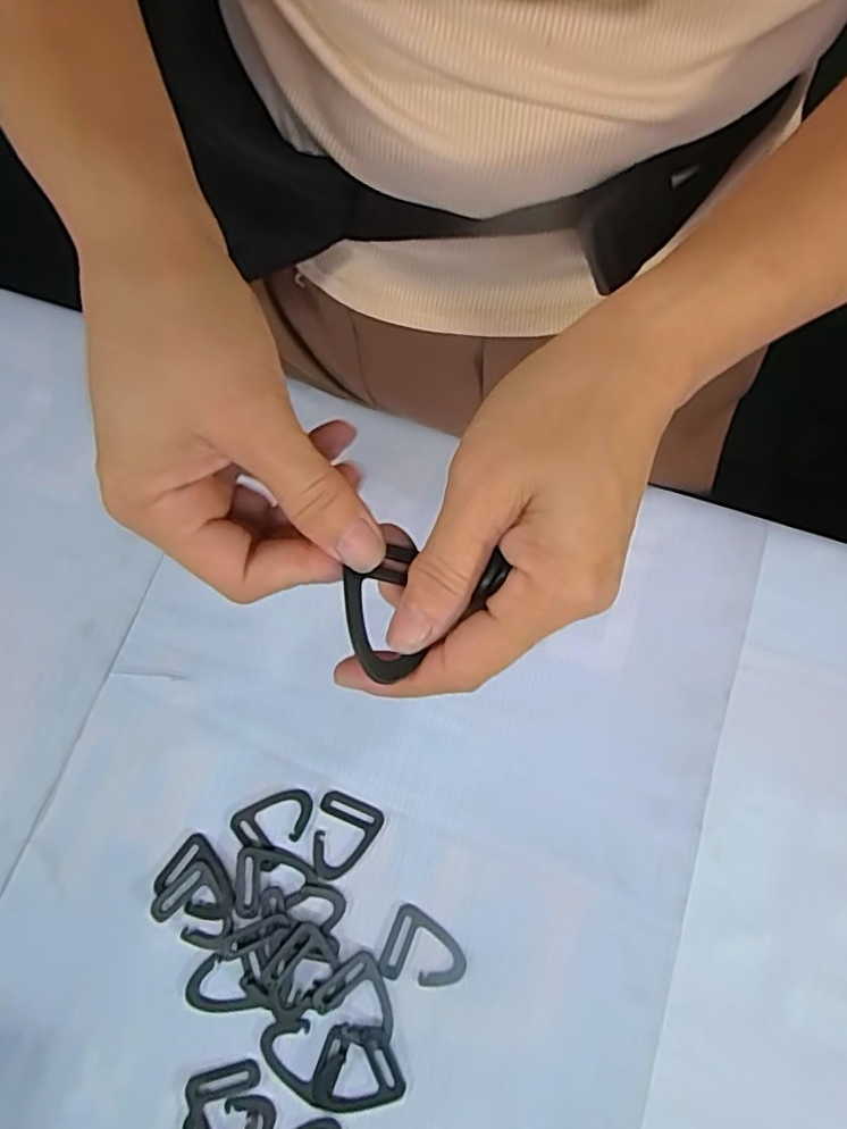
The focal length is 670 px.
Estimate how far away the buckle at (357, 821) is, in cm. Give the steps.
Endpoints: (360, 800), (323, 879)
Real size ~ 4.9 cm
Size in pixels = sqrt((360 - 323)**2 + (879 - 800)**2) = 87 px
Depth = focal length * real size / size in pixels = 670 * 4.9 / 87 = 37.7 cm
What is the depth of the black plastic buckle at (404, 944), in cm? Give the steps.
Endpoints: (387, 937), (466, 967)
Real size ~ 4.6 cm
Size in pixels = sqrt((466 - 387)**2 + (967 - 937)**2) = 85 px
Depth = focal length * real size / size in pixels = 670 * 4.6 / 85 = 36.3 cm
